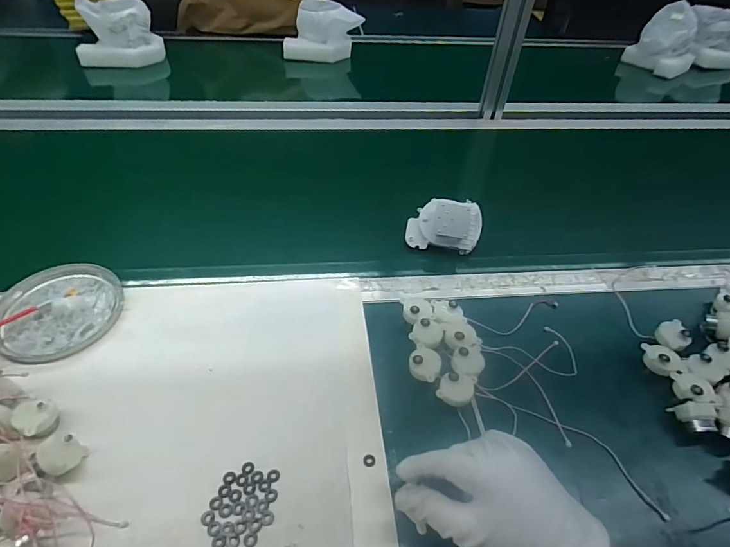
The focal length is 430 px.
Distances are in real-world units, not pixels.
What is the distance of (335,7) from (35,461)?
1.036 meters

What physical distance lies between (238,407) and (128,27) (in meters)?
0.939

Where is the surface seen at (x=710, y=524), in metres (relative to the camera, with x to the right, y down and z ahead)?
(0.290, 0.211, 0.360)

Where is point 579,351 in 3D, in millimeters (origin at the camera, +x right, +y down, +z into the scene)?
(236, 85, 468)

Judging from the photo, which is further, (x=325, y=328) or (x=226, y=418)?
(x=325, y=328)

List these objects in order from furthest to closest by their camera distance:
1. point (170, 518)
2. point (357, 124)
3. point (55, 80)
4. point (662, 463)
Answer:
1. point (55, 80)
2. point (357, 124)
3. point (662, 463)
4. point (170, 518)

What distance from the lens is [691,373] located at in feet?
1.412

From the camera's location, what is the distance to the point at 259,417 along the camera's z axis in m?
0.411

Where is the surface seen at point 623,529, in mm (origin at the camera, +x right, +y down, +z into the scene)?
(216, 214, 358)

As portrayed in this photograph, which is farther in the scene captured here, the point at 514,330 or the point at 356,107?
the point at 356,107

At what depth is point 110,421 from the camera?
39.9 cm

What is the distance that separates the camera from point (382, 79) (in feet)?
4.934

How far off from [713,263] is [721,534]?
36.8 cm

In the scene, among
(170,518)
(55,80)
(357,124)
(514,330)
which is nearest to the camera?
(170,518)

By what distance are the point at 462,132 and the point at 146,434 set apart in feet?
2.451

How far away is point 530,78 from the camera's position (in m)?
1.259

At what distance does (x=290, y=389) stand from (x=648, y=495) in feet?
1.110

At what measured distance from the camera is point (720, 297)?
0.500 m

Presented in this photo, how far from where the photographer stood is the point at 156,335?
1.540 feet

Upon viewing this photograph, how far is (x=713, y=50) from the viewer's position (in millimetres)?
1069

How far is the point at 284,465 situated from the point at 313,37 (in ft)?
3.253

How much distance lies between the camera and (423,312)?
47.6cm
